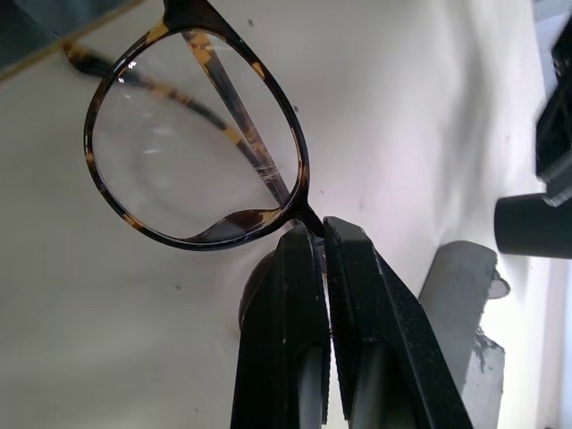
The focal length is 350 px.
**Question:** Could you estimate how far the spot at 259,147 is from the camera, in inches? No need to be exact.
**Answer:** ~5 inches.

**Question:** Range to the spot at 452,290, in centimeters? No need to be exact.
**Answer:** ~20 centimeters.

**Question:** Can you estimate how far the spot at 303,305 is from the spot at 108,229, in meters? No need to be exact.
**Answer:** ~0.05 meters.

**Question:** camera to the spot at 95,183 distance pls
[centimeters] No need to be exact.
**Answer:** ~8 centimeters.

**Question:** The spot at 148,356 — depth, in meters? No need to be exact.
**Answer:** ~0.09 meters.

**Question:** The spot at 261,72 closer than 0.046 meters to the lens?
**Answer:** No.

